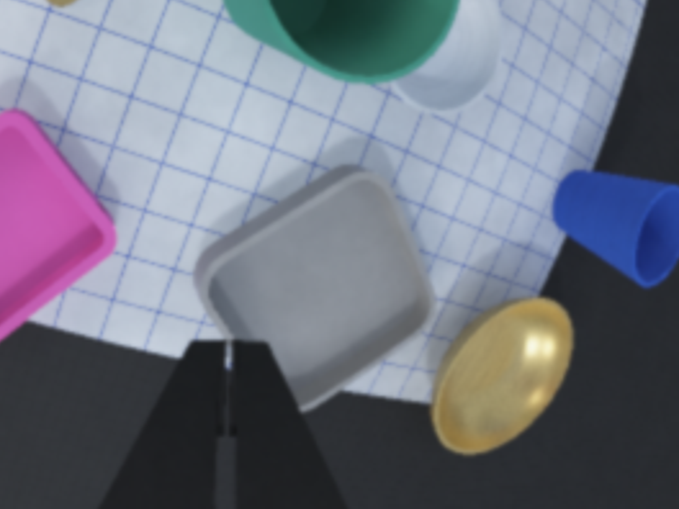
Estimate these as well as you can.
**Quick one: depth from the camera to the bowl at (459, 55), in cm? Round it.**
35cm.

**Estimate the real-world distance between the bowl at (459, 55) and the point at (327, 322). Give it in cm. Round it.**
19cm.

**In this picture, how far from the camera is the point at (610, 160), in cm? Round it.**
45cm.

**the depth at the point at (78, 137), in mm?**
273mm.

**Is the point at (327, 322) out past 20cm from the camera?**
Yes.

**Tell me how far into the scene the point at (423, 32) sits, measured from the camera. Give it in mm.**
233mm.

